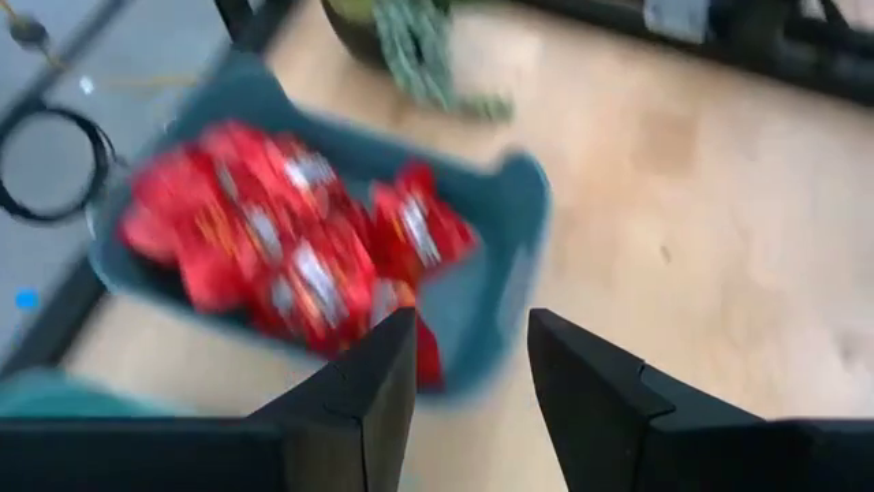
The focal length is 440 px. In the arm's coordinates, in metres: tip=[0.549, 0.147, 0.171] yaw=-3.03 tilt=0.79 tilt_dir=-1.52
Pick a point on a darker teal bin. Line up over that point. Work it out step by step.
Darker teal bin: at (471, 301)
Where the gripper would land: (450, 386)
Offset right in the picture ~ 0.019 m
Offset up in the picture ~ 0.061 m
Picture right, in the arm's axes = (cos(yaw), sin(yaw)) = (cos(-3.03), sin(-3.03)) = (-0.994, -0.111)
Picture up, in the arm's axes = (-sin(yaw), cos(yaw)) = (0.111, -0.994)
Move = offset right * picture right + offset up * picture up = 0.019 * (-0.994, -0.111) + 0.061 * (0.111, -0.994) = (-0.012, -0.063) m
Target = tip + move = (0.549, 0.147) + (-0.012, -0.063) = (0.537, 0.084) m
Length of the move = sqrt((-0.012)**2 + (-0.063)**2) = 0.064 m
Lined up before the move (within 0.02 m)? 0.064 >= 0.02, so no
